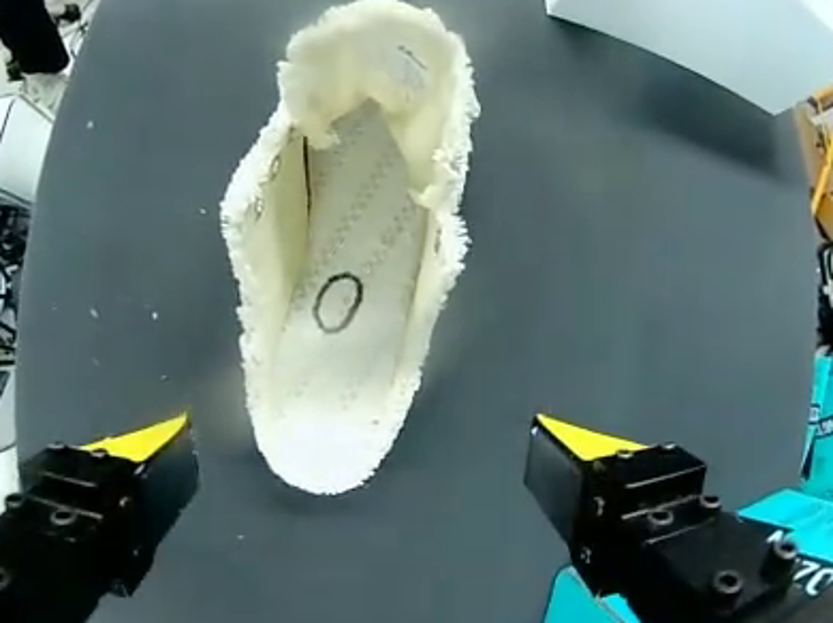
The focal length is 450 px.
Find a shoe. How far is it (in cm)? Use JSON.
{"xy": [342, 225], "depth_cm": 23.8}
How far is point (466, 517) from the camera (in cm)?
23.2
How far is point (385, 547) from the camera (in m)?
0.226
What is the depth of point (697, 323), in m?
0.261
